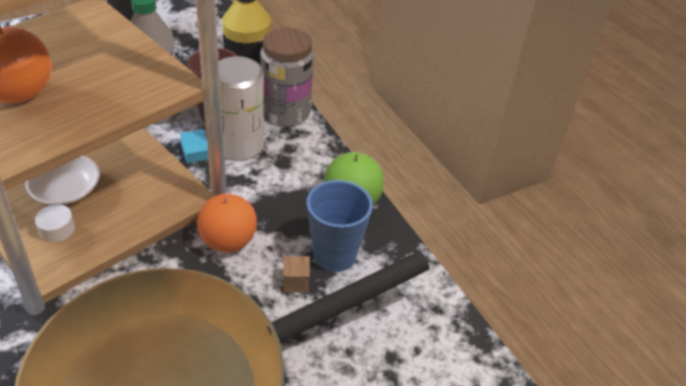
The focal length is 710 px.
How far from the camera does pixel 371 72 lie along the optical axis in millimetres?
2433

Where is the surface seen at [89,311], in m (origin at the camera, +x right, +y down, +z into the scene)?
(-0.253, 0.119, 0.697)

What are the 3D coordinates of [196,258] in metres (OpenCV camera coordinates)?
(-0.165, 0.074, 0.793)

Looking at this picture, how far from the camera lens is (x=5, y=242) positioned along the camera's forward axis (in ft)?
2.111

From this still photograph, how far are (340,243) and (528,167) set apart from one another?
1354mm

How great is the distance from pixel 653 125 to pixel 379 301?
184.2 centimetres

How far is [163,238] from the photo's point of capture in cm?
81.0

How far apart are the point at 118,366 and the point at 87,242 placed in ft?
0.538

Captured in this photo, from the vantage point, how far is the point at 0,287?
74.5cm

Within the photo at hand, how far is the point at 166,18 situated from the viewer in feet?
3.784

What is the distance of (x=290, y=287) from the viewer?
76.3 centimetres

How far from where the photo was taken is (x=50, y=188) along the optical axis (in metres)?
0.831

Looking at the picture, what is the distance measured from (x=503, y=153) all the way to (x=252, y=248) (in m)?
1.216

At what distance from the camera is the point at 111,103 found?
2.286 feet
